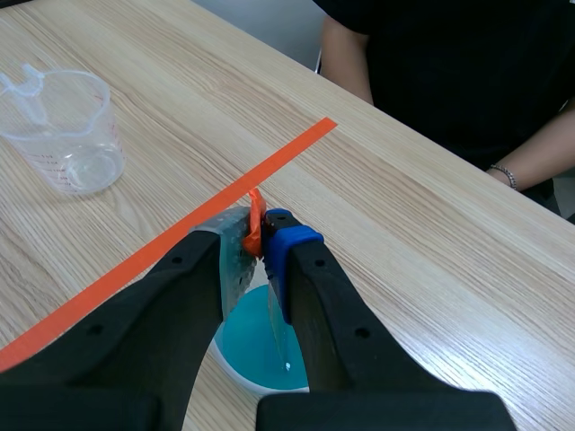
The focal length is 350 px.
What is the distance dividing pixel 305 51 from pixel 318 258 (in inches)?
35.62

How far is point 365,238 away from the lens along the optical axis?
34.1 cm

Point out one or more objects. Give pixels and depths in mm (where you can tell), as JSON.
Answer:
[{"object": "beaker", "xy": [261, 360]}, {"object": "red tag", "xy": [256, 225], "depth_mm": 124}]

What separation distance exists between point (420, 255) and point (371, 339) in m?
0.29

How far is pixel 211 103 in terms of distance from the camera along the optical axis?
1.432 feet

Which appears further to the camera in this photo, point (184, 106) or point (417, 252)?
point (184, 106)

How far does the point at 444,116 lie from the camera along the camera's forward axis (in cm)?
56.4

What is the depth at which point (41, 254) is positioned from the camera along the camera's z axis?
1.004 ft

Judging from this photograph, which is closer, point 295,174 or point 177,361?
point 177,361

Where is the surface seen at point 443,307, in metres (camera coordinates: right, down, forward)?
(0.132, 0.082, 0.307)

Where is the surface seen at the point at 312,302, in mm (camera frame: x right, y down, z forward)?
(4, 20, 80)

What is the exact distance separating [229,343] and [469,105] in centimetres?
50.8

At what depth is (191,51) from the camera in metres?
0.50

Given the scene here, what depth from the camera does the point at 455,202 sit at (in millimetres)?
375

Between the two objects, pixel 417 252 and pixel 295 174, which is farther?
pixel 295 174

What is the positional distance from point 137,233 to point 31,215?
0.10 metres

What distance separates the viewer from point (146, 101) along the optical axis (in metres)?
0.43

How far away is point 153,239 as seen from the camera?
12.74 inches
